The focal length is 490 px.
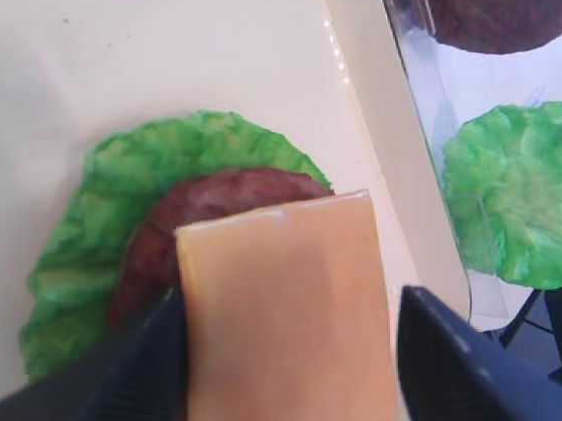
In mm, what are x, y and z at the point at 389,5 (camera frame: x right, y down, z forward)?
(57, -107, 255)

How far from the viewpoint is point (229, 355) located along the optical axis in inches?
4.51

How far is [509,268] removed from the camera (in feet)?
1.000

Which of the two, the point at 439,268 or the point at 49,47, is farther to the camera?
the point at 439,268

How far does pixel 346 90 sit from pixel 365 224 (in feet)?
0.379

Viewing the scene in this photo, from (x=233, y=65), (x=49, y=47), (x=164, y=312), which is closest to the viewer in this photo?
(x=164, y=312)

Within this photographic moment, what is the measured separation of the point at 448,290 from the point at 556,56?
0.816 ft

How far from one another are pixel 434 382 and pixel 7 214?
4.93 inches

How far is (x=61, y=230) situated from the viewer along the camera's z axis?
0.461 feet

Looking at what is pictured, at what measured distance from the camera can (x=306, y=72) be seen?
0.723 feet

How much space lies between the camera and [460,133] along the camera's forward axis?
0.277 m

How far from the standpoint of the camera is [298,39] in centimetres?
21.6

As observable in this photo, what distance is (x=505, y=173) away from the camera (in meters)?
0.275

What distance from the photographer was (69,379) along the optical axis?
79 mm

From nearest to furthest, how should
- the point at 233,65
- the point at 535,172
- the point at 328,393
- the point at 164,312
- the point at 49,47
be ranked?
the point at 164,312 < the point at 328,393 < the point at 49,47 < the point at 233,65 < the point at 535,172

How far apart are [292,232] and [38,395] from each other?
0.218 feet

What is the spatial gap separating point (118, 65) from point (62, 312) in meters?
0.082

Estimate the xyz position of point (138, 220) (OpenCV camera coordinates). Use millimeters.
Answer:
(-43, 3, 150)

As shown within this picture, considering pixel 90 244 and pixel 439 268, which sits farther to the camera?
pixel 439 268

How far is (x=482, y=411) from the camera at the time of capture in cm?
7.6

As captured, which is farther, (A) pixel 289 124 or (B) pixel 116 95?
(A) pixel 289 124

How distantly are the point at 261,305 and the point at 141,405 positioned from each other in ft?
0.120

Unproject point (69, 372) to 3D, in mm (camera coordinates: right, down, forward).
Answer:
(-34, 26, 81)
